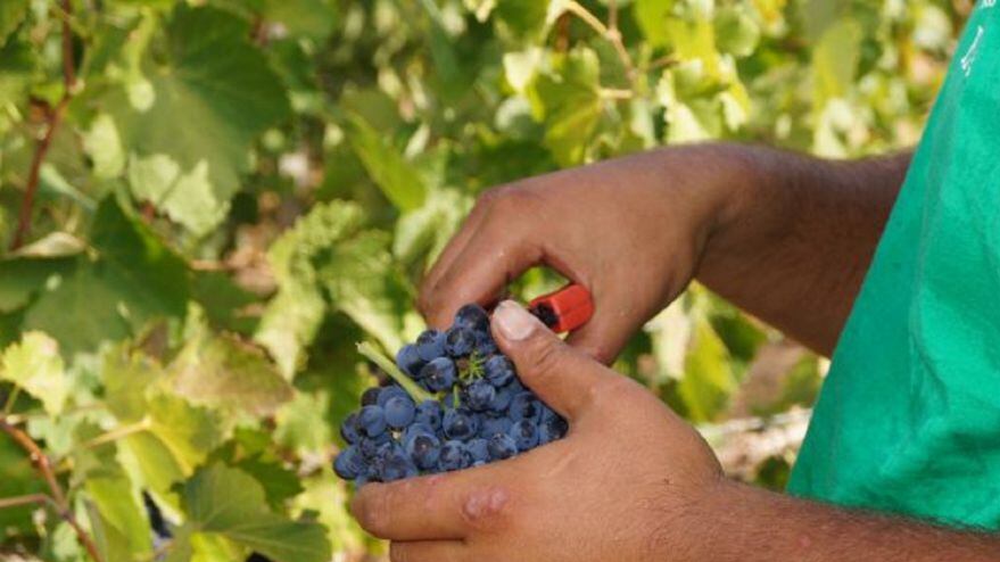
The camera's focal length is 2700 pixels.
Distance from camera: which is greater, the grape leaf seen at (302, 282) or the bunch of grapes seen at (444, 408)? grape leaf
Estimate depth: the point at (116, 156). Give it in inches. 54.8
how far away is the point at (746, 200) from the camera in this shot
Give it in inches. 45.7
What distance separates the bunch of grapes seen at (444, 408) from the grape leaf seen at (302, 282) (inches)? 20.5
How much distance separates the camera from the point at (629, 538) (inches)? 36.0
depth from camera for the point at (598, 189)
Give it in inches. 43.5
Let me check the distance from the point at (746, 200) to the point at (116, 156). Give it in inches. 15.4
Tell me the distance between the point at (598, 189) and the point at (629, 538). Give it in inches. 9.2
